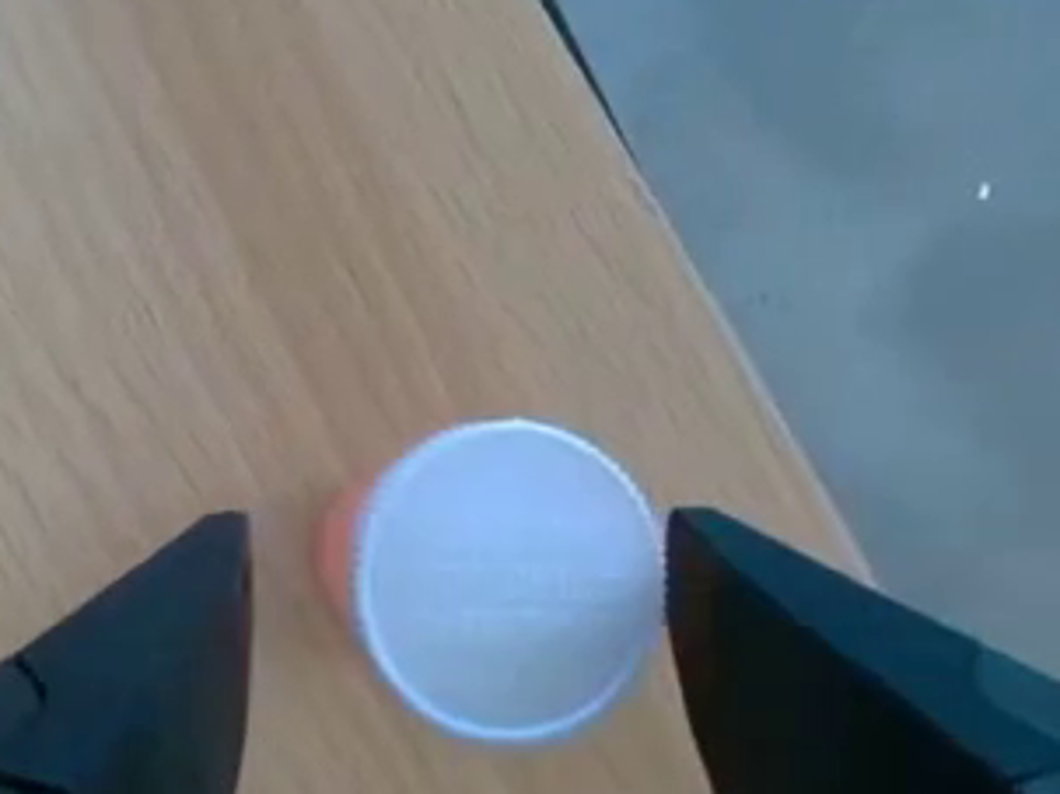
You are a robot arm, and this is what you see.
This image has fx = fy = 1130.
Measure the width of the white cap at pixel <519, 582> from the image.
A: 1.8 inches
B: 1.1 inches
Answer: B
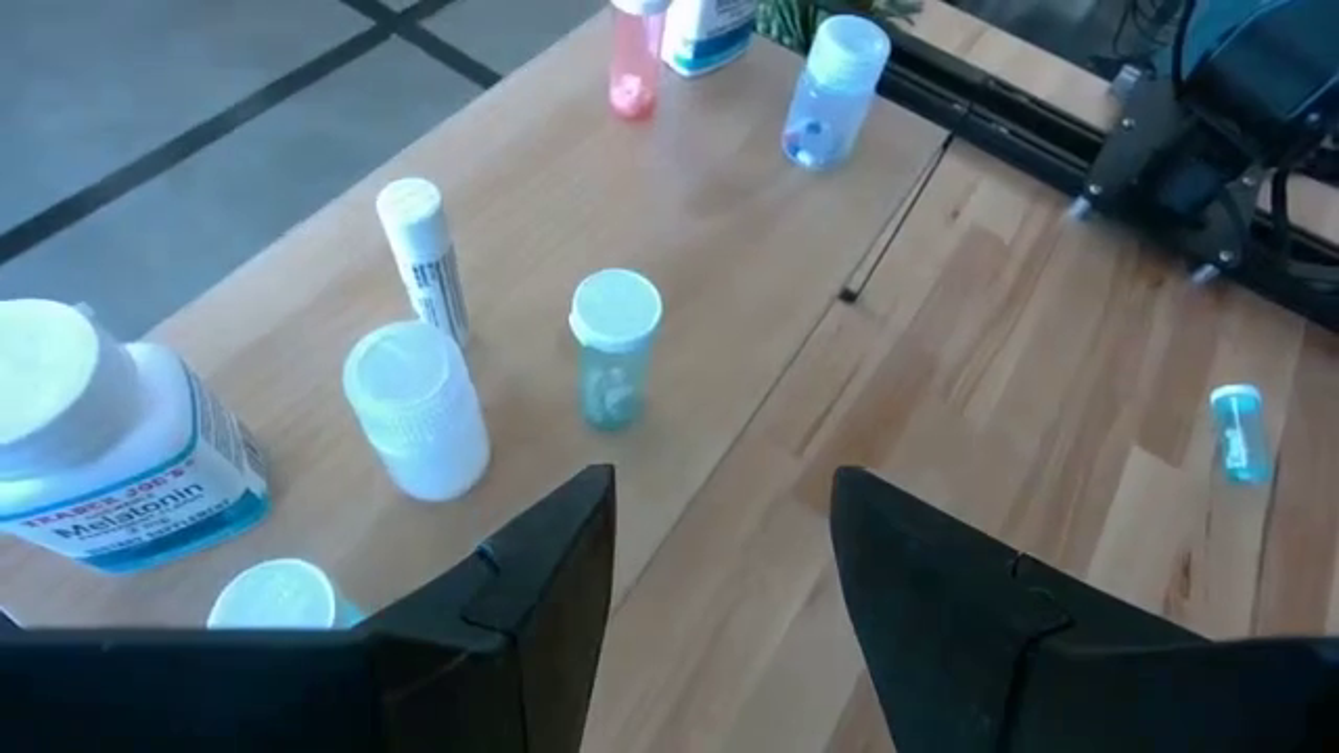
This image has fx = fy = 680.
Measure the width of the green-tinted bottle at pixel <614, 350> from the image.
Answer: 0.9 inches
